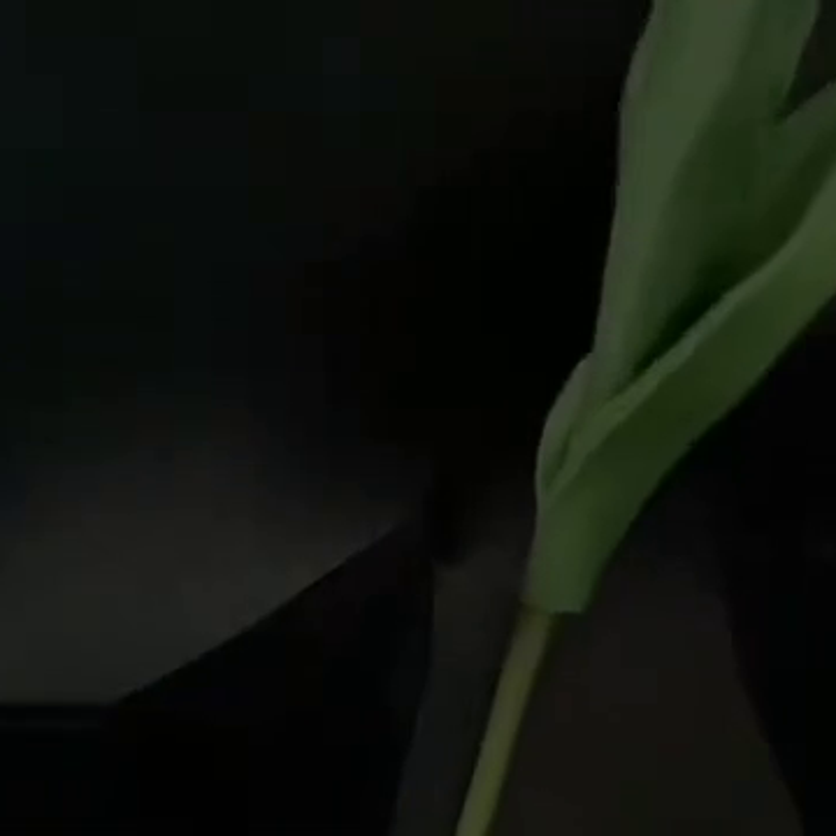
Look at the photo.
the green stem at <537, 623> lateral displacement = 7 millimeters left
